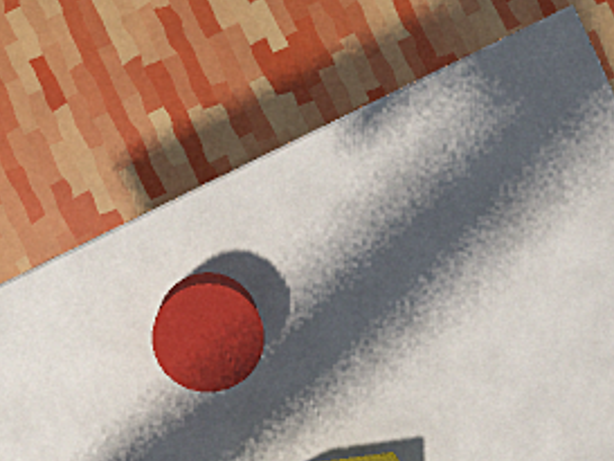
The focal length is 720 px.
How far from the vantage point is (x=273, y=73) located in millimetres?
1022

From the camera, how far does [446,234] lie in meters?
0.407

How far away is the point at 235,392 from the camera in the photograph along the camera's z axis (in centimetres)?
39.8

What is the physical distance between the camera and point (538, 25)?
40.6 centimetres

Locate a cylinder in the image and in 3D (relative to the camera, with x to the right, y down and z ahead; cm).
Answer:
[208,333], at (-4.9, 5.2, 35.2)

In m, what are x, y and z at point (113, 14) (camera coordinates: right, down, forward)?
(-0.280, -0.315, 0.983)

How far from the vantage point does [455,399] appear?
0.416m

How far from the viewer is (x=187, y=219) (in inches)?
15.23

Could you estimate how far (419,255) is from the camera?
0.406 m

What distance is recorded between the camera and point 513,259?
41.4 cm
